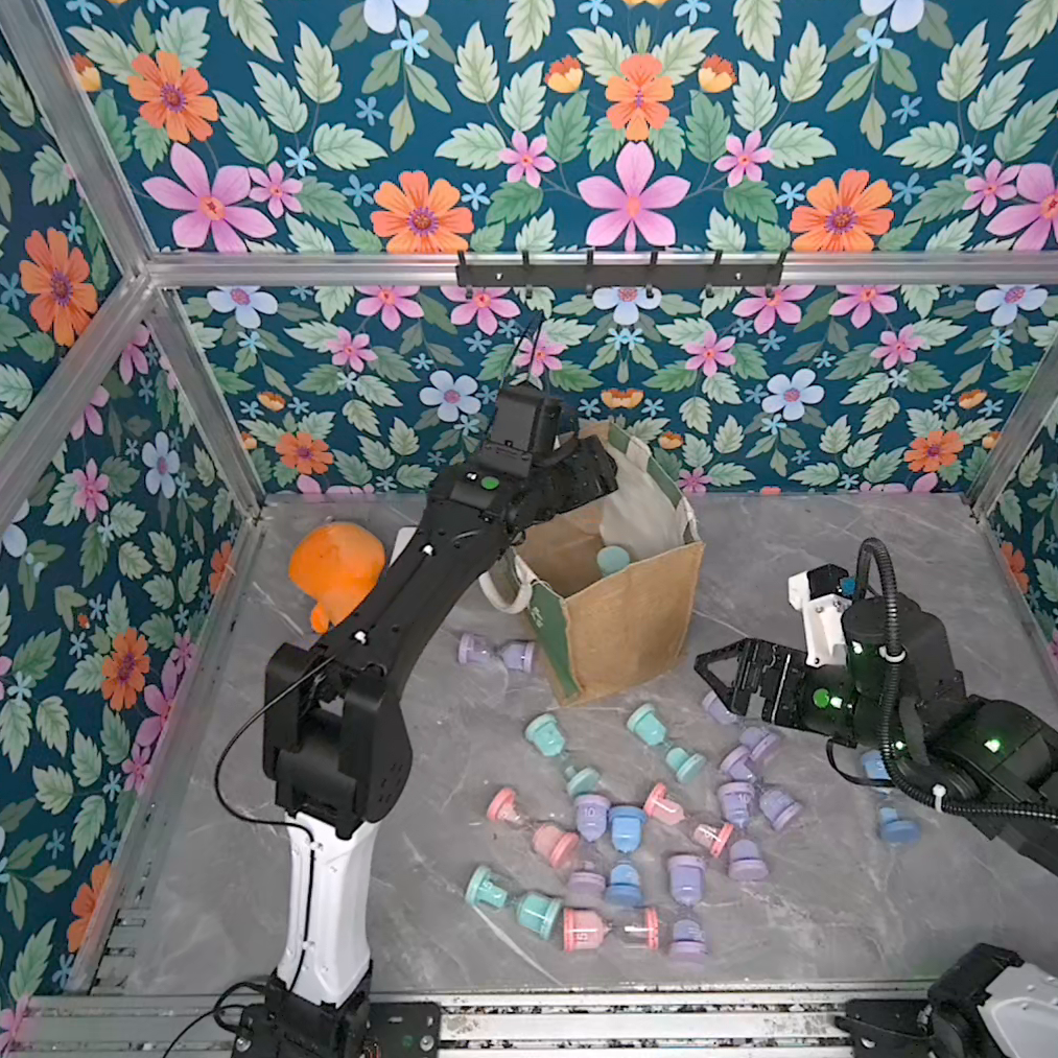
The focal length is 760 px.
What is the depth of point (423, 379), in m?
1.093
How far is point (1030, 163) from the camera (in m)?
0.867
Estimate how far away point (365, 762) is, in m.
0.528
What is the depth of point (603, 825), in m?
0.873
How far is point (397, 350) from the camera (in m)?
1.062
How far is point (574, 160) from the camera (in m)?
0.858
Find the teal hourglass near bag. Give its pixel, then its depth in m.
(582, 781), 0.891 m
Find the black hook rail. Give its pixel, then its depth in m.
(655, 276), 0.934 m
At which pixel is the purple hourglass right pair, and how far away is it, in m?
(781, 810), 0.872 m
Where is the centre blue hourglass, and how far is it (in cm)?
(626, 822), 87.7 cm
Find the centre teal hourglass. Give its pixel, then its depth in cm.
(643, 720), 95.2 cm
